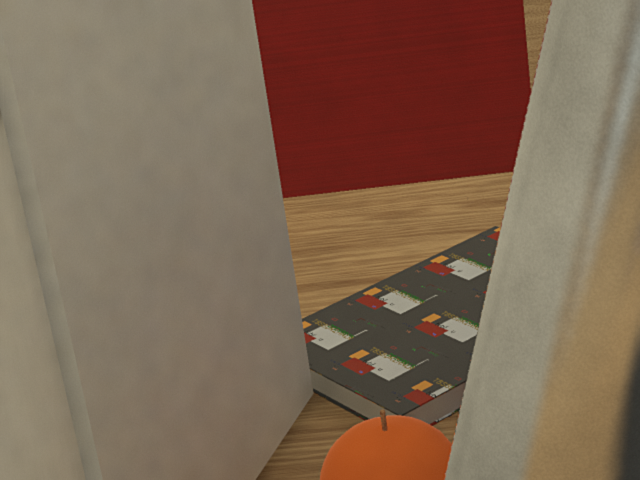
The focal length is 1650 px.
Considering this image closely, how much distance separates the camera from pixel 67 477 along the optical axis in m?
0.647

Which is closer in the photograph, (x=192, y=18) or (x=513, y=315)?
(x=513, y=315)

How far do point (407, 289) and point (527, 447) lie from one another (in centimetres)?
51.1

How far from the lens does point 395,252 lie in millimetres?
1077

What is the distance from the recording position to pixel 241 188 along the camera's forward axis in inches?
32.29

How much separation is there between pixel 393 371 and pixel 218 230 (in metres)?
0.159

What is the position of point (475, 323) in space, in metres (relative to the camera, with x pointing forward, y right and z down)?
(0.940, 0.089, 0.048)

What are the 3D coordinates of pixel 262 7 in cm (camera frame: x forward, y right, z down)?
(229.5, -8.0, -32.4)

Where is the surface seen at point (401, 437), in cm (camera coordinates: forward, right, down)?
(75.3, 3.7, 9.0)

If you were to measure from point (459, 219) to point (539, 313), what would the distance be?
2.121ft

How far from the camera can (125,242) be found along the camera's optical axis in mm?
709

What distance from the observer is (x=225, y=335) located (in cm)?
80.8

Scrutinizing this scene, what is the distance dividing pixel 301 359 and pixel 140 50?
0.247 metres

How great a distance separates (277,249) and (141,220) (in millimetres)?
154

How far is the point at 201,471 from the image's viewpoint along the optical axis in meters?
0.787

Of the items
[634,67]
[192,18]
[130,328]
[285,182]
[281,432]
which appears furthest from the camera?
[285,182]

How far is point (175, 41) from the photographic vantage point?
2.452ft

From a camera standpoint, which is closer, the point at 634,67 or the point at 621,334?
the point at 634,67

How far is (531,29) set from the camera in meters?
3.359

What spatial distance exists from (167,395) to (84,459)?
67mm

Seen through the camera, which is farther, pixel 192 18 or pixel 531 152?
pixel 192 18

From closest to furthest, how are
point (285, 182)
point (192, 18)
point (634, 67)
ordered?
point (634, 67) → point (192, 18) → point (285, 182)

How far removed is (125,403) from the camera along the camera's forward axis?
28.10 inches
